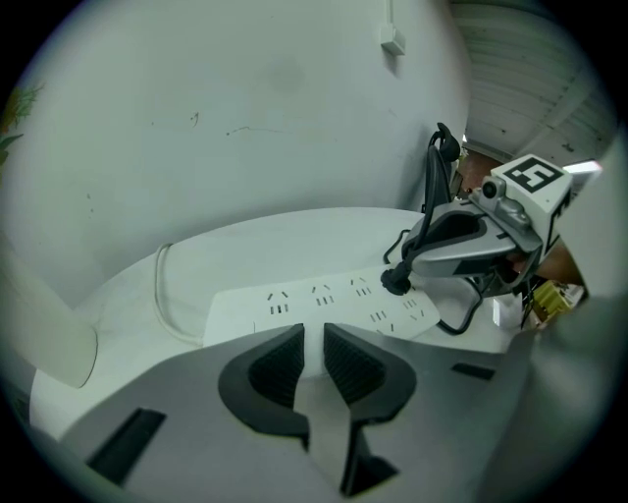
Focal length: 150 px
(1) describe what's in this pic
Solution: A gripper faces a white power strip on a white table against a wall, with a second gripper carrying a marker cube on the right.
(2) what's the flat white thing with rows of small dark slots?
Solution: It's a power strip.
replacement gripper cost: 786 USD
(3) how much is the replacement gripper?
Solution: 786 USD
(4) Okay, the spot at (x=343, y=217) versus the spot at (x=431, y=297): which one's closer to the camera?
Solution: the spot at (x=431, y=297)
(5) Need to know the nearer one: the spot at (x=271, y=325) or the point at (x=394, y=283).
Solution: the spot at (x=271, y=325)
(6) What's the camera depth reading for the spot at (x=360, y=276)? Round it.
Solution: 16 cm
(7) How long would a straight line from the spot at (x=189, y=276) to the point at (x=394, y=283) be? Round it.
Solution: 27 cm
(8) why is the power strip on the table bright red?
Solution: It's not red, it's white.
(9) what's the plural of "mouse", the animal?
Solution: mice
